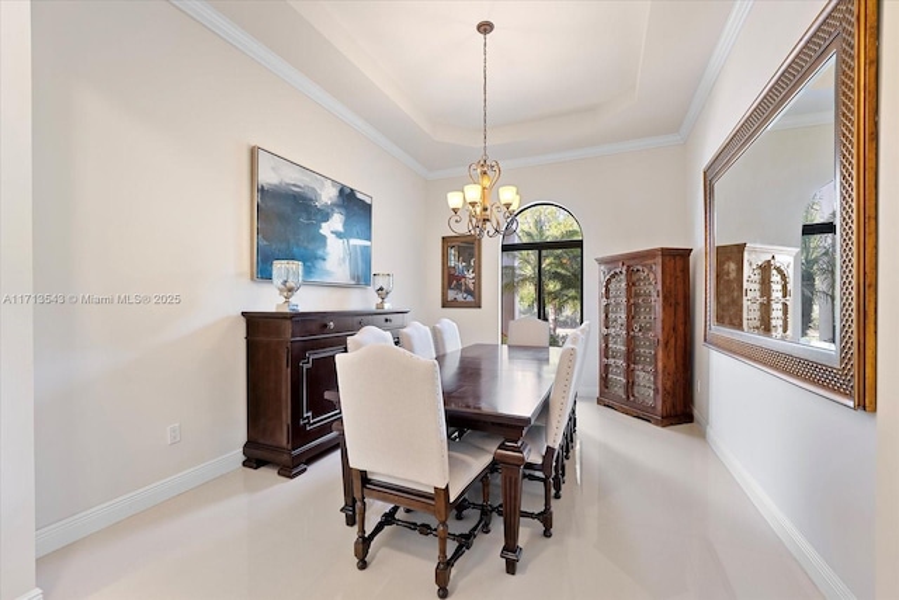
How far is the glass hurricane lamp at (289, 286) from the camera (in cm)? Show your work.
Endpoints: (287, 259), (287, 311)
True span ≈ 37.7 cm
Span in the image = 311 - 259 = 52 px
Focal length ≈ 400 px
Distance from the camera = focal length * true span / span in the image = 400 * 37.7 / 52 = 290.0 cm
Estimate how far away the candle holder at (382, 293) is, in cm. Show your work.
Endpoints: (382, 273), (382, 309)
True span ≈ 38.1 cm
Span in the image = 309 - 273 = 36 px
Distance from the camera = focal length * true span / span in the image = 400 * 38.1 / 36 = 423.3 cm
